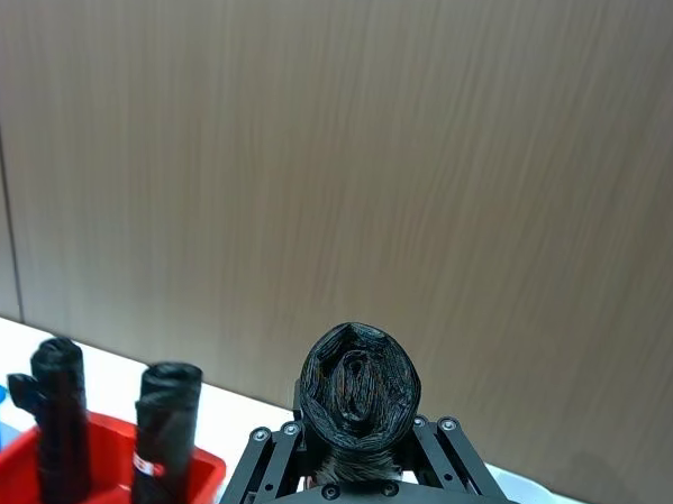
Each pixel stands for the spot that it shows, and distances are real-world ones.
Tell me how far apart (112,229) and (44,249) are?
11.8cm

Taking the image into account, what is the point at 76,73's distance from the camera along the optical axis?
18.88 inches

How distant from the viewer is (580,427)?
1.514 feet

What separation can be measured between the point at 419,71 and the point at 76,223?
1.453ft

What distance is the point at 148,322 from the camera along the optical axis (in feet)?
1.868

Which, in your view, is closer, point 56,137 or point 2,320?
point 56,137

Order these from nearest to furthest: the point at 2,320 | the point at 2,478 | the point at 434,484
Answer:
the point at 434,484 < the point at 2,478 < the point at 2,320

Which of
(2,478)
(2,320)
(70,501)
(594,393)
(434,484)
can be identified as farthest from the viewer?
(2,320)

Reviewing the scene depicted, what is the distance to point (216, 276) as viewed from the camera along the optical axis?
520 millimetres

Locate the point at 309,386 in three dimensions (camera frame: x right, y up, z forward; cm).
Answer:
(-0.8, -3.9, 12.7)

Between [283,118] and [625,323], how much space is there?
0.384 m

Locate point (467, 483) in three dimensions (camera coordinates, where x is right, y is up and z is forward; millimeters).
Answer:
(37, -65, 123)

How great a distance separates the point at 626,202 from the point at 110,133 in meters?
0.525

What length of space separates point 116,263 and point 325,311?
27.2 cm

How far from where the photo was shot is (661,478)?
0.455 metres

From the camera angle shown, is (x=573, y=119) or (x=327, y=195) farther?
(x=327, y=195)

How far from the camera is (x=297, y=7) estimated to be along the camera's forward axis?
0.400 meters

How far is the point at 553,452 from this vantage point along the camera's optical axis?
1.577 feet

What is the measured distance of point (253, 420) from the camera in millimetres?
537

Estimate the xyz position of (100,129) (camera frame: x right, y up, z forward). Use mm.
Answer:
(-265, 138, 495)

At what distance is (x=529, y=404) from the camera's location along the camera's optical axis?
46.9 cm

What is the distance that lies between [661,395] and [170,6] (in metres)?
0.613

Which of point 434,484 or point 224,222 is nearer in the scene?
point 434,484
